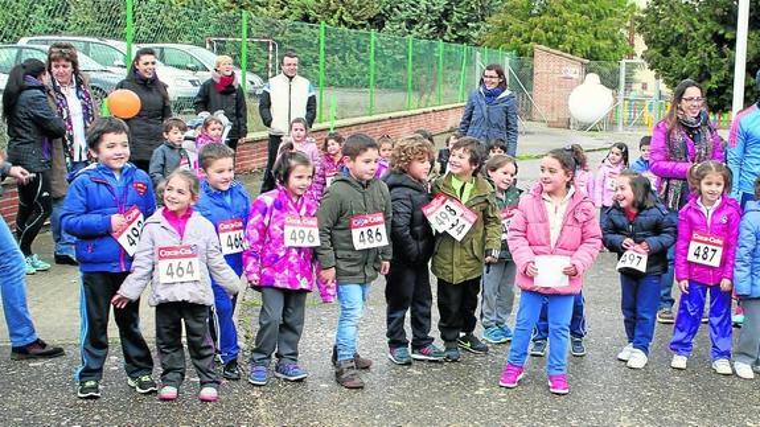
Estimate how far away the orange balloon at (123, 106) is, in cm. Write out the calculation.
Opposite edges: (106, 104), (141, 104)
Physical size ~ 32.6 cm
Size in pixels = 141 - 106 = 35 px
Focal length ~ 1000 px
Distance = focal length * physical size / size in pixels = 1000 * 32.6 / 35 = 931.4 cm
